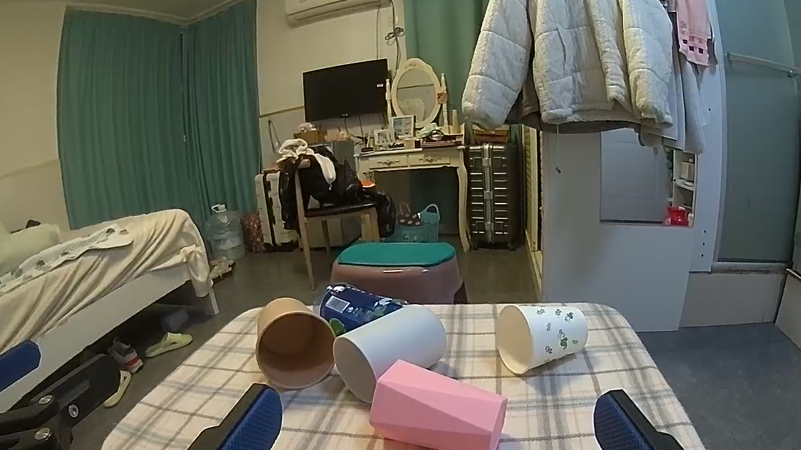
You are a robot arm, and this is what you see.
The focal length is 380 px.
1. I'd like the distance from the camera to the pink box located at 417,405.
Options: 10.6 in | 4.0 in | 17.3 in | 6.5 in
10.6 in
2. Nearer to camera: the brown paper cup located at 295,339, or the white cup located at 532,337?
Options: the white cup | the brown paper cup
the white cup
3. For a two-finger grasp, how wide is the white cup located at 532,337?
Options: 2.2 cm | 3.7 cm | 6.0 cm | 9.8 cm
6.0 cm
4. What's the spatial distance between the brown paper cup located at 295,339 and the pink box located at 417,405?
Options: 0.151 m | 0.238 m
0.238 m
